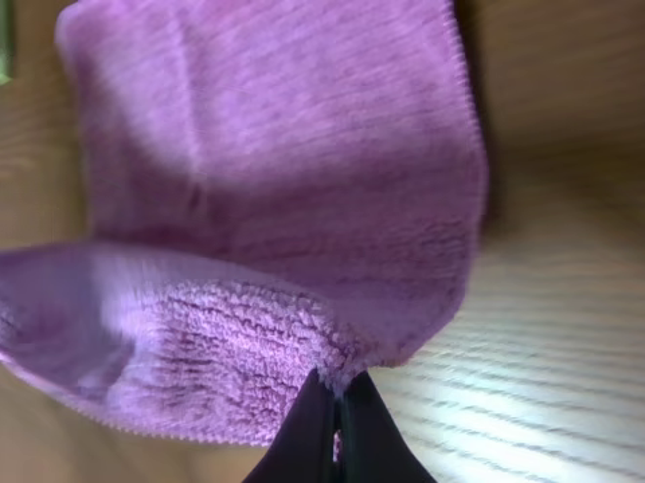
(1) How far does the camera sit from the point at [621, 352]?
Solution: It's 13.0 centimetres away.
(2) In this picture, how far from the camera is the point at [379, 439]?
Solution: It's about 6.3 centimetres away.
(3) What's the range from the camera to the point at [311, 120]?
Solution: Maybe 19.2 centimetres.
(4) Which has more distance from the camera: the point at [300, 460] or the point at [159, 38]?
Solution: The point at [159, 38], by depth.
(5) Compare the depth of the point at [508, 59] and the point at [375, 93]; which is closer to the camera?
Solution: The point at [508, 59] is closest.
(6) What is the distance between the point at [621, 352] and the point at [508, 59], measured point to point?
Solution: Somewhere around 10.0 centimetres.
